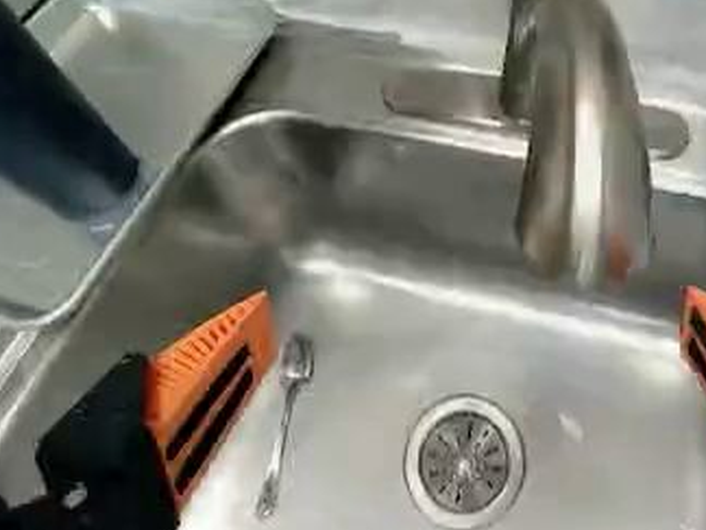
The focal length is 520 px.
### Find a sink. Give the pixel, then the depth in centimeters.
(378, 339), 57.4 cm

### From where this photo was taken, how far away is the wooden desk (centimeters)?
There isn't a wooden desk in this view.

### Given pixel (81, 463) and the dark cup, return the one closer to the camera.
pixel (81, 463)

